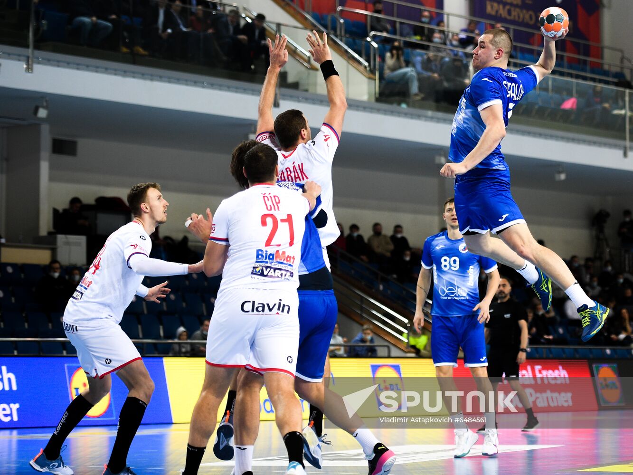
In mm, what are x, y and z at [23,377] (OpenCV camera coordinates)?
(-3706, 1775, 10273)

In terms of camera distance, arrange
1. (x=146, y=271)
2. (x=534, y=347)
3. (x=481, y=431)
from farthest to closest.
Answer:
1. (x=534, y=347)
2. (x=481, y=431)
3. (x=146, y=271)

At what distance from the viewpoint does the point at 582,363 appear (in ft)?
49.1

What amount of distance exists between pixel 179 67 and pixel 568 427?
29.1 feet

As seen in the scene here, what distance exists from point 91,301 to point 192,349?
7.17 m

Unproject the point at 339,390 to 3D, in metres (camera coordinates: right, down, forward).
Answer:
(0.34, 2.29, 12.17)

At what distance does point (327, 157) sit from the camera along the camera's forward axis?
17.7ft

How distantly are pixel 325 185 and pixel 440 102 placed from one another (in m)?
12.0

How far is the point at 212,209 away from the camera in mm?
21016

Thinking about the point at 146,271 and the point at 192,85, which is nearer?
the point at 146,271

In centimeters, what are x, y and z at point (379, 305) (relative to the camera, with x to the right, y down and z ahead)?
(129, 140, 1669)

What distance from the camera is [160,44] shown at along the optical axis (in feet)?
46.6

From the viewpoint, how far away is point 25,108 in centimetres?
1555

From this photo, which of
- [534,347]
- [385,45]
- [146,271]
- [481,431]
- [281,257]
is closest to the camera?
[281,257]

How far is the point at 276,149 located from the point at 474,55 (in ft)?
5.91

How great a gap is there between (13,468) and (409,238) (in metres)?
17.8

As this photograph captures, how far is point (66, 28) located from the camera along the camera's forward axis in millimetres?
13352

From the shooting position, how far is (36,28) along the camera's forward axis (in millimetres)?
13172

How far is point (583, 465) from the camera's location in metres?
6.38

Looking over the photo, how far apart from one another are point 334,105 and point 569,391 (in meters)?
11.0

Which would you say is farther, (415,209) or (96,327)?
(415,209)

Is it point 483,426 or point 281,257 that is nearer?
point 281,257

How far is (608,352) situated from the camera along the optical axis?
17.8 meters
